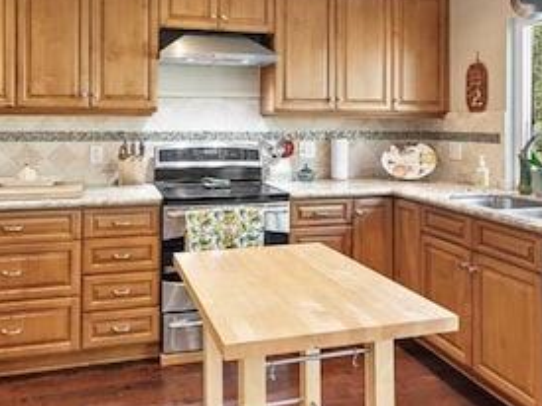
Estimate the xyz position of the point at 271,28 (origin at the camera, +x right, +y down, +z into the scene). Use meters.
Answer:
(0.00, -1.16, 3.52)

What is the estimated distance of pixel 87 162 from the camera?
357 centimetres

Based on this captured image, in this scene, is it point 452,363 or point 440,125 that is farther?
point 440,125

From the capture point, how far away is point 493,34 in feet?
11.5

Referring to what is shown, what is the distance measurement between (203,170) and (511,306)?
2.01 metres

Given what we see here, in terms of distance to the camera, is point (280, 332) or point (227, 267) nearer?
point (280, 332)

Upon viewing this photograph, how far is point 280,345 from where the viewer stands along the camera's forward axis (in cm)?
130

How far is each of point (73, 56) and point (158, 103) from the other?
0.65 metres

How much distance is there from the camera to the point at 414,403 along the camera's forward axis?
2.82 meters

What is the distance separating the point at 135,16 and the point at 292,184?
1.52m

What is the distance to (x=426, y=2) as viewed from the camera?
387 cm

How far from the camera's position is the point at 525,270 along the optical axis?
8.29 feet

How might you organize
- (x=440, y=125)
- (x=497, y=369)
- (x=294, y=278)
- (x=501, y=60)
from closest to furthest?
(x=294, y=278), (x=497, y=369), (x=501, y=60), (x=440, y=125)

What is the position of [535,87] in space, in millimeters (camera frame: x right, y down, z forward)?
(1624, -727, 3408)

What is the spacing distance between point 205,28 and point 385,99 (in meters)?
1.36

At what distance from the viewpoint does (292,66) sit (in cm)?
363

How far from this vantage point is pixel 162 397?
113 inches

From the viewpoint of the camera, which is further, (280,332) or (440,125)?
(440,125)

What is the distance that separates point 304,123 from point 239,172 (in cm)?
63

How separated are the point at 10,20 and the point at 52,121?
70 cm

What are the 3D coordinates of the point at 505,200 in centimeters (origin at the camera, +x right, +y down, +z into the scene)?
(131, -4, 320)

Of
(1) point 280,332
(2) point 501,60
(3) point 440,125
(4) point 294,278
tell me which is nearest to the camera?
(1) point 280,332

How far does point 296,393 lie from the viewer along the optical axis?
2876mm
